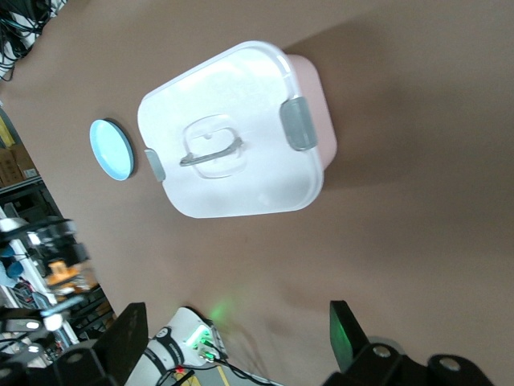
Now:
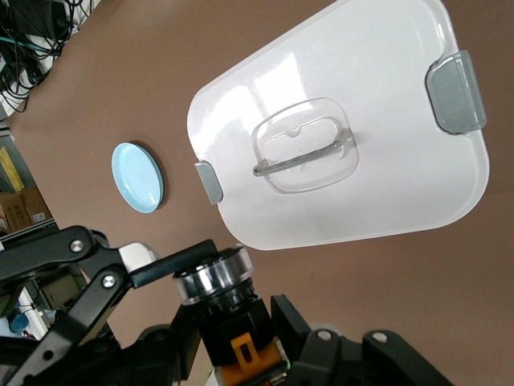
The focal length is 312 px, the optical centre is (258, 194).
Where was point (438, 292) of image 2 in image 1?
[328, 255]
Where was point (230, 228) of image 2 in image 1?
[172, 200]
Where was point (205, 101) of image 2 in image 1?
[149, 105]
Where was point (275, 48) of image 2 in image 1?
[191, 75]
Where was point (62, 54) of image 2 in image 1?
[42, 34]
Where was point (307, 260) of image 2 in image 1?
[242, 226]
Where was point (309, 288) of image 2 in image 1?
[244, 248]
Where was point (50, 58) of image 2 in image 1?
[33, 35]
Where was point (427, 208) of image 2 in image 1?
[288, 197]
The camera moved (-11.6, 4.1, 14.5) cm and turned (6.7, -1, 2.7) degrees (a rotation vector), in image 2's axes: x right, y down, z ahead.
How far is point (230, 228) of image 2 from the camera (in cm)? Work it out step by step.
Same point in image 1: (172, 200)
Lens distortion: small
Without the rotation = (172, 200) rotated by (-6.7, 1, -2.7) degrees = (178, 241)
Disparity in x = 178 − 230 = -52 px
Pixels from centre = 178 − 258 = -80 px
Depth = (focal length × move right − pixels from centre × move ahead) ÷ disparity = (312 × (-11.6) − (-80) × 14.5) ÷ (-52) = (-3619.2 − (-1160)) ÷ (-52) = -2459.2 ÷ (-52) = 47.3 cm
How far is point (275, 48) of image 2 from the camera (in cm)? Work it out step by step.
Same point in image 1: (191, 75)
Lens distortion: small
Without the rotation = (191, 75) rotated by (-6.7, 1, -2.7) degrees = (194, 119)
Disparity in x = 194 − 275 = -81 px
Pixels from centre = 194 − 258 = -64 px
Depth = (focal length × move right − pixels from centre × move ahead) ÷ disparity = (312 × (-11.6) − (-64) × 14.5) ÷ (-81) = (-3619.2 − (-928)) ÷ (-81) = -2691.2 ÷ (-81) = 33.2 cm
